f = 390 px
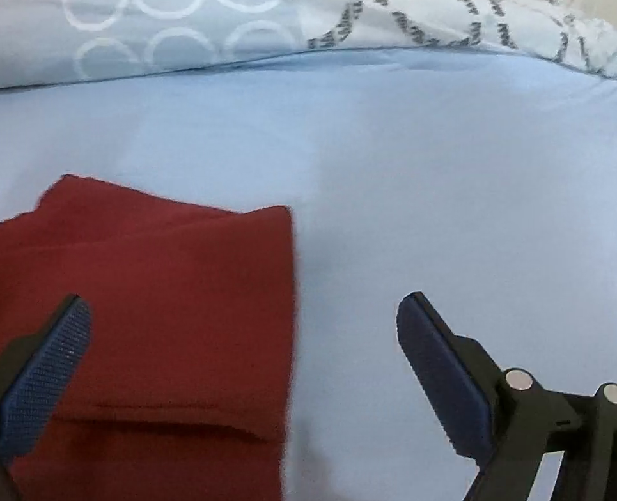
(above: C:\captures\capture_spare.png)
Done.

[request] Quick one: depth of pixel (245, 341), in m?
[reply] Somewhere near 0.209 metres.
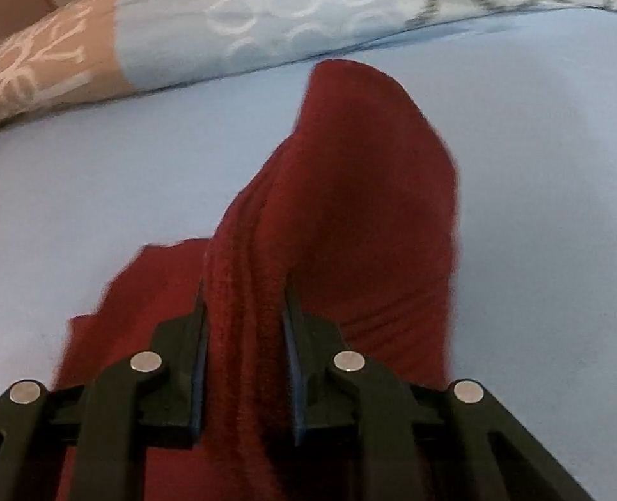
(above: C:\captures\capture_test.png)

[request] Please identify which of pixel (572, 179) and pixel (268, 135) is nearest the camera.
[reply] Pixel (572, 179) is nearer.
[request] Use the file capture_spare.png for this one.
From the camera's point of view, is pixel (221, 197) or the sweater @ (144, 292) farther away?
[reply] I'd go with pixel (221, 197).
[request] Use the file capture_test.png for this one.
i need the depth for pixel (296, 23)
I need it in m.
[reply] Close to 0.539 metres.
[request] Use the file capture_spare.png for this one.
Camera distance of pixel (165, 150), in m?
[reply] Roughly 0.334 metres.
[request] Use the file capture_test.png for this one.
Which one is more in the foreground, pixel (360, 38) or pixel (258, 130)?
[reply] Pixel (258, 130) is nearer.
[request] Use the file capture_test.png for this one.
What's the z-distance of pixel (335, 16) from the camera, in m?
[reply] About 0.531 metres.
